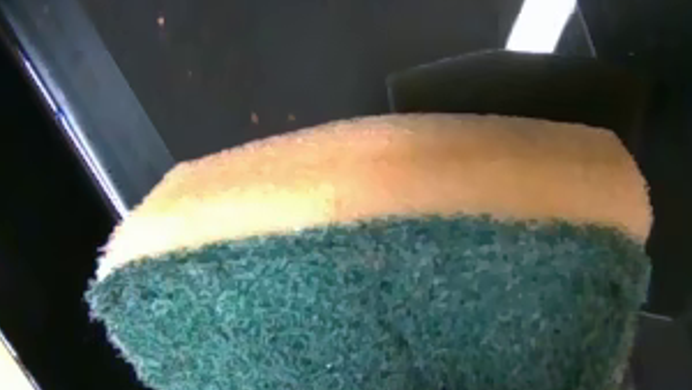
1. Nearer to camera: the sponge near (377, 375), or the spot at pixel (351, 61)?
the sponge near (377, 375)
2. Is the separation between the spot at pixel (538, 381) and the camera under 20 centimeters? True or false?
true
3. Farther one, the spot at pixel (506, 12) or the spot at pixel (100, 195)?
the spot at pixel (100, 195)
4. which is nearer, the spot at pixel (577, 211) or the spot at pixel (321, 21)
the spot at pixel (577, 211)
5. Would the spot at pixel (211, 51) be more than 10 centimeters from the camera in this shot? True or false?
true
